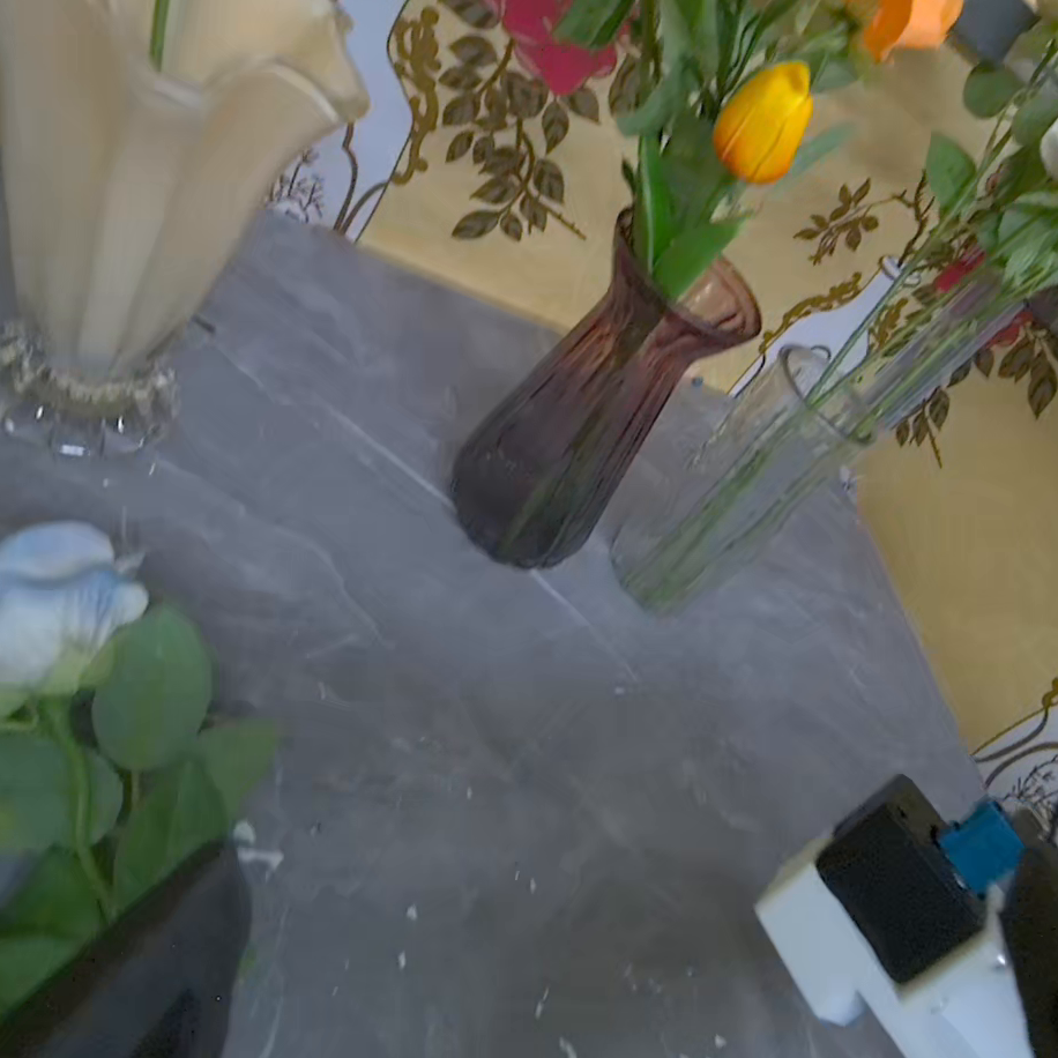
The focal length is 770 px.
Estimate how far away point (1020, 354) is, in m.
0.818
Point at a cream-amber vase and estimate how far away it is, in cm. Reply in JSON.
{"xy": [141, 158], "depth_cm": 28.2}
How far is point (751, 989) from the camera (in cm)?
42.2
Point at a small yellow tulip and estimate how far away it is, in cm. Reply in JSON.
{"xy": [765, 114], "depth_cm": 30.2}
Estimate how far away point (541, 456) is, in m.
0.471
